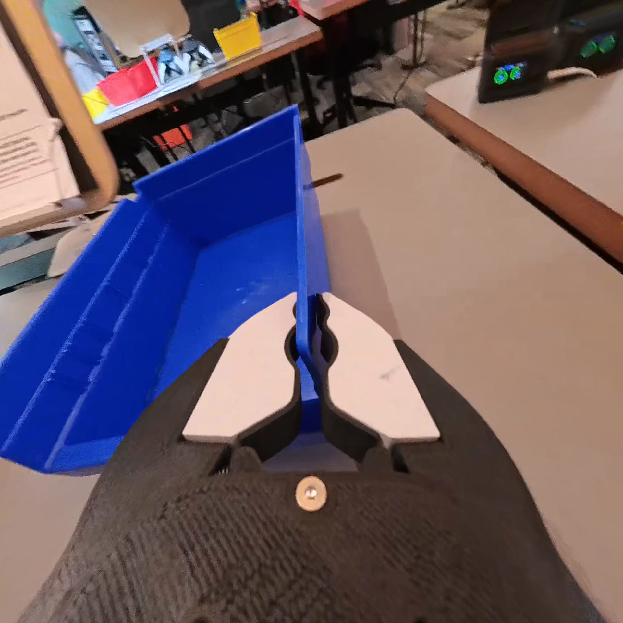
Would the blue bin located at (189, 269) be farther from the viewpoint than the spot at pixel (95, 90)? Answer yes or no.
No.
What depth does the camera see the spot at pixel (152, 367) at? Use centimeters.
About 25.5 cm.
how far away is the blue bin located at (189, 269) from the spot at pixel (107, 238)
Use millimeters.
About 94 mm.
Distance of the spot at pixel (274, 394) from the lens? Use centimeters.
About 7.5 cm.
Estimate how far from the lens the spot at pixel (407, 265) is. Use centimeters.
About 25.3 cm.
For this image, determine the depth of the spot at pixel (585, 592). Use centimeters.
About 11.5 cm.
